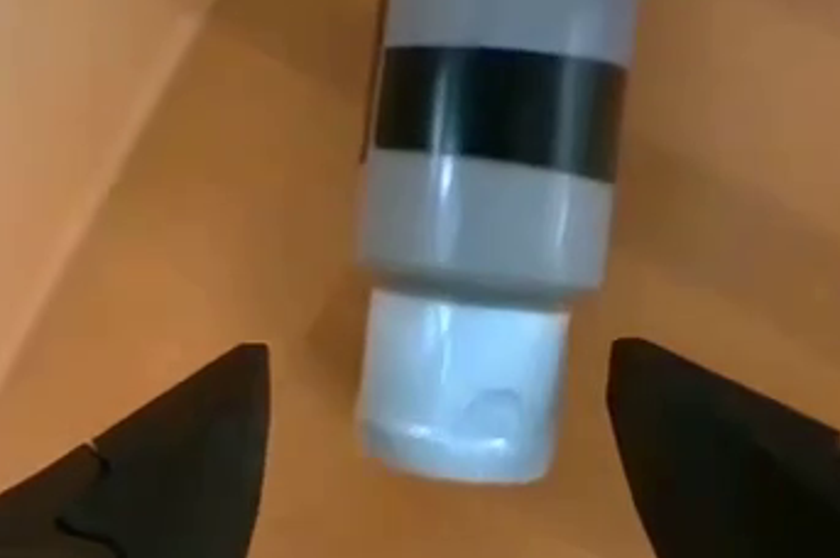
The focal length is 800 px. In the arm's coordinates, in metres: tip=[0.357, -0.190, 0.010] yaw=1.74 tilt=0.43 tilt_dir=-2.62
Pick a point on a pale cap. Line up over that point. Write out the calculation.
Pale cap: pixel (464, 387)
Where the gripper would land: (456, 368)
Error right in the image ≈ 0.002 m
Error up in the image ≈ 0.000 m
Image right, in the arm's axes = (cos(yaw), sin(yaw)) = (cos(1.74), sin(1.74)) = (-0.168, 0.986)
Image up, in the arm's axes = (-sin(yaw), cos(yaw)) = (-0.986, -0.168)
Move = error right × image right + error up × image up = 0.002 × (-0.168, 0.986) + 0.000 × (-0.986, -0.168) = (0.000, 0.002) m
New position = tip + move = (0.357, -0.190) + (0.000, 0.002) = (0.357, -0.188) m
Distance to move = √(0.000² + 0.002²) = 0.002 m
Lined up before the move (within 0.02 m)? 0.002 < 0.02, so yes
